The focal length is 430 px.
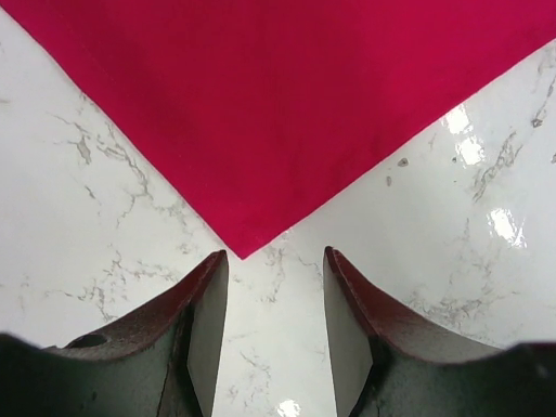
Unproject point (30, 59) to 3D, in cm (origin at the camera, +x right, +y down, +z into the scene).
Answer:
(-10.7, -6.5, 18.1)

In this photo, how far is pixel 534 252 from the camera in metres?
0.250

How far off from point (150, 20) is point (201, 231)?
10.4cm

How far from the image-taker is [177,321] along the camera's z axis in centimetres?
8.4

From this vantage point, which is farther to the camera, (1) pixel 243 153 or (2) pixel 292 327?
(2) pixel 292 327

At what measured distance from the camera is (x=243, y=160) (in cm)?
20.9

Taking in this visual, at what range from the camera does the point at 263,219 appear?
0.221 meters

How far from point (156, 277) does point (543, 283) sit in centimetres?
23.4

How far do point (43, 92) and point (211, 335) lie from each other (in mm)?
143

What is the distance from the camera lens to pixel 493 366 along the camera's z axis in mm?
39

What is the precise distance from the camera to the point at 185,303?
0.095 m

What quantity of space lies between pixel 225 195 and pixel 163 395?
15.1 cm

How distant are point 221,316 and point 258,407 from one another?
0.609ft

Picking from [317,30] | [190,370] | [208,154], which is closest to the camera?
[190,370]

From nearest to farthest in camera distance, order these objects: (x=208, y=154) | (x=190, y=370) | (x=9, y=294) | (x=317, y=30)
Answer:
(x=190, y=370)
(x=317, y=30)
(x=208, y=154)
(x=9, y=294)

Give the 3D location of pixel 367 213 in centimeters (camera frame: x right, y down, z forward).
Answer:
(4.8, 0.3, 22.9)

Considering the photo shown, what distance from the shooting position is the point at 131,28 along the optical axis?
0.179m

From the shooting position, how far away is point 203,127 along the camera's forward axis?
0.200m

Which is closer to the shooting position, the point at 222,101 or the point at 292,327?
the point at 222,101

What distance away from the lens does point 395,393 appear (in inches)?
2.30

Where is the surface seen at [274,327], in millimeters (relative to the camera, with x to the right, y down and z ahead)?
(-2, 72, 257)

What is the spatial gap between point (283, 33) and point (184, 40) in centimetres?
4.3

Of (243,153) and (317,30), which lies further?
(243,153)
